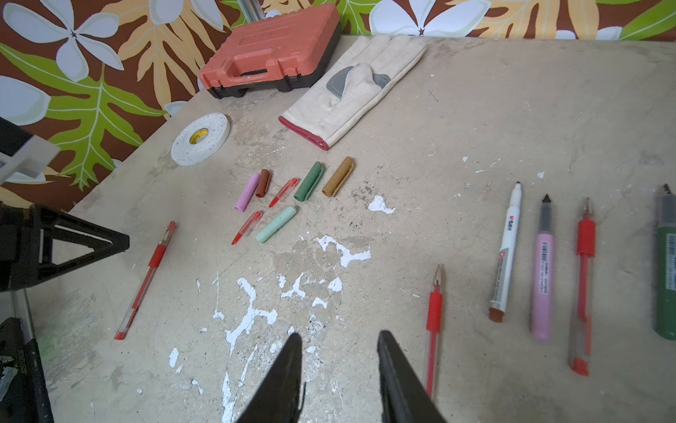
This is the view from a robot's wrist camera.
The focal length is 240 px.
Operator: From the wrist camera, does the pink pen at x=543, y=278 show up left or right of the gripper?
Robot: right
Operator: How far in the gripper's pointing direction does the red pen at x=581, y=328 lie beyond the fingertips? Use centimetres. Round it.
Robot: 6 centimetres
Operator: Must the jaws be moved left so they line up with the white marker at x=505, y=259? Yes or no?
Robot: no
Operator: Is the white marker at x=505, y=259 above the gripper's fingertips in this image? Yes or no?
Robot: yes
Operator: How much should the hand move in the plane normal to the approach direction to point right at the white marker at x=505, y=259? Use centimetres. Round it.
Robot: 14 centimetres to the right / 4 centimetres down
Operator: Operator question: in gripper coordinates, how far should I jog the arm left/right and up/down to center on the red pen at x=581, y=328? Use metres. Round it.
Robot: 0.18 metres to the right / 0.06 metres down
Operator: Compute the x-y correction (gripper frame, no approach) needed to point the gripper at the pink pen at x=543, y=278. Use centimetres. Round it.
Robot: 16 centimetres to the right / 4 centimetres down
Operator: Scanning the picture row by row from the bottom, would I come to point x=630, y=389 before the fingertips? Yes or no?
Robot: yes
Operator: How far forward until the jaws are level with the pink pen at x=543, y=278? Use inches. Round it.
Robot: 3 inches
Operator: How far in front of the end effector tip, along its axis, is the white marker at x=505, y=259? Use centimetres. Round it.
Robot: 10 centimetres
